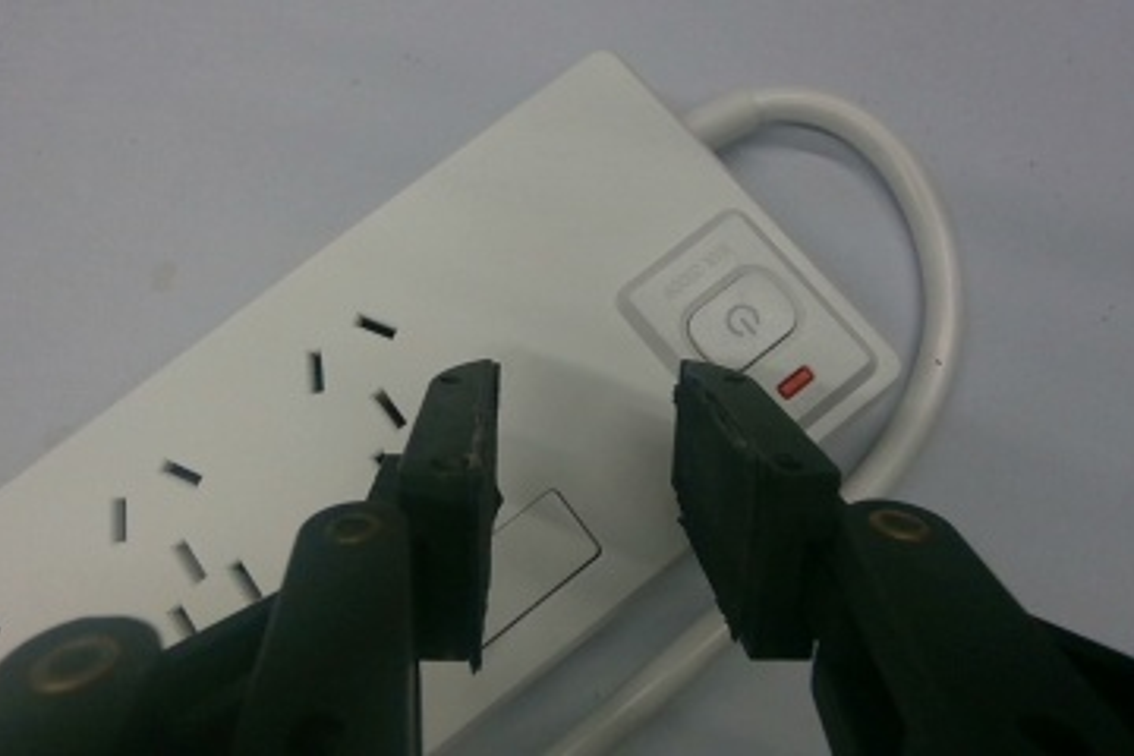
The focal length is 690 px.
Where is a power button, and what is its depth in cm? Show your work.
Pixel: (744, 319)
Edge pixels: (716, 291), (766, 351)
Apparent size = sqrt((766 - 716)**2 + (351 - 291)**2) = 78 px
Physical size ~ 1.4 cm
Depth = focal length * physical size / apparent size = 690 * 1.4 / 78 = 12.4 cm
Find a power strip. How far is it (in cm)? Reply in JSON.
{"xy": [578, 259], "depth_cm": 12.6}
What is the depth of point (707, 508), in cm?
8.4
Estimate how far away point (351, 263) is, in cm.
13.0
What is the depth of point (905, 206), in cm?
14.5
